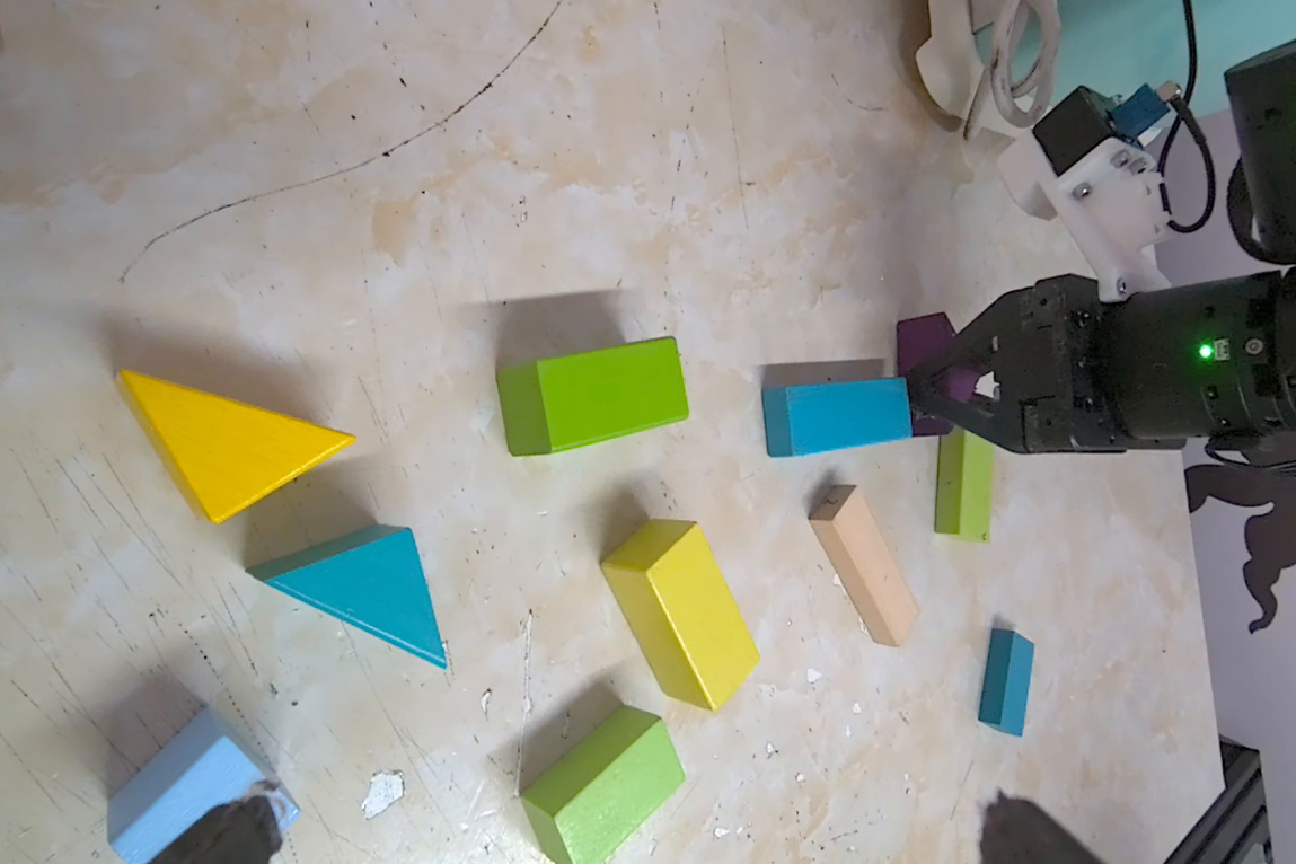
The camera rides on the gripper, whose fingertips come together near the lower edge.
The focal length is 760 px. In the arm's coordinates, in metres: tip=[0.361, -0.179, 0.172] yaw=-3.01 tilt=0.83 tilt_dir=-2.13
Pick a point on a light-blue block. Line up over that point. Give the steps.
Light-blue block: at (202, 769)
Where the gripper would land: (306, 668)
Offset right in the image ~ -0.029 m
Offset up in the image ~ -0.015 m
Image right, in the arm's axes = (cos(yaw), sin(yaw)) = (cos(-3.01), sin(-3.01)) = (-0.991, -0.131)
Image up, in the arm's axes = (-sin(yaw), cos(yaw)) = (0.131, -0.991)
Move = offset right * image right + offset up * image up = -0.029 * (-0.991, -0.131) + (-0.015) * (0.131, -0.991) = (0.027, 0.019) m
Target = tip + move = (0.361, -0.179) + (0.027, 0.019) = (0.388, -0.160) m
Distance to move = sqrt(0.027**2 + 0.019**2) = 0.033 m
Lined up to begin with (within 0.02 m)? 0.033 >= 0.02, so no
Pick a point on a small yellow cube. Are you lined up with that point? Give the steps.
Small yellow cube: at (660, 572)
Where the gripper would land: (306, 668)
Offset right in the image ~ 0.111 m
Offset up in the image ~ 0.024 m
Image right, in the arm's axes = (cos(yaw), sin(yaw)) = (cos(-3.01), sin(-3.01)) = (-0.991, -0.131)
Image up, in the arm's axes = (-sin(yaw), cos(yaw)) = (0.131, -0.991)
Move = offset right * image right + offset up * image up = 0.111 * (-0.991, -0.131) + 0.024 * (0.131, -0.991) = (-0.107, -0.038) m
Target = tip + move = (0.361, -0.179) + (-0.107, -0.038) = (0.254, -0.217) m
Distance to move = sqrt((-0.107)**2 + (-0.038)**2) = 0.114 m
Lined up (within 0.02 m)? 0.114 >= 0.02, so no
